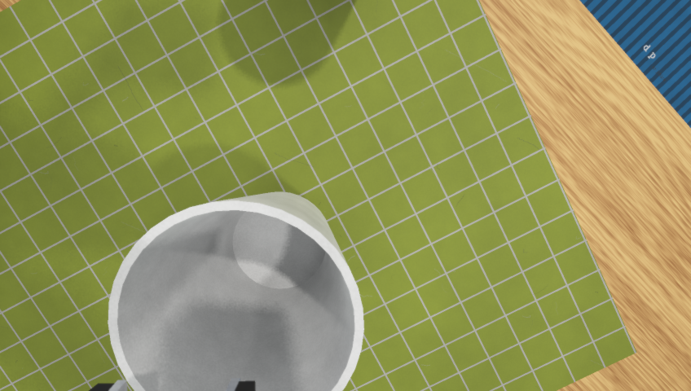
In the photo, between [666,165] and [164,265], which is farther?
[666,165]

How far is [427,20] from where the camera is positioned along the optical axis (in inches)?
9.13

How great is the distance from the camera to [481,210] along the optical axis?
0.813ft

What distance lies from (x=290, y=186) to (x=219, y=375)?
0.106 m

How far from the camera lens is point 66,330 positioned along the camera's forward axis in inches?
10.04

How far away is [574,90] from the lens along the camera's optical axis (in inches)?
9.40

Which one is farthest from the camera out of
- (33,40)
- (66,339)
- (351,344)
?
(66,339)

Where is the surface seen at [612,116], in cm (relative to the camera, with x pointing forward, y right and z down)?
(24.1, 14.8, -4.4)

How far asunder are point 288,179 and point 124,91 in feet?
0.329

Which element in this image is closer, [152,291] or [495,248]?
[152,291]

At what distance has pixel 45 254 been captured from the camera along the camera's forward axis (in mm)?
248

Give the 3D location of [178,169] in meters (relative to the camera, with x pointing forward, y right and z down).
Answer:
(0.242, -0.093, -0.014)

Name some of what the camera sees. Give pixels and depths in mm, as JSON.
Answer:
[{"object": "cup", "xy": [237, 300], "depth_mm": 222}]

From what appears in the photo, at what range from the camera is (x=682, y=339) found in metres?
0.262

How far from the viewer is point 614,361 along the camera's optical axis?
26.3cm

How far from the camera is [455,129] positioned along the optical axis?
0.241 metres

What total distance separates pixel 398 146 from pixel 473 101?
4.8 centimetres

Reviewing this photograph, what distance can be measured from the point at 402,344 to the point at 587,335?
11.0 cm
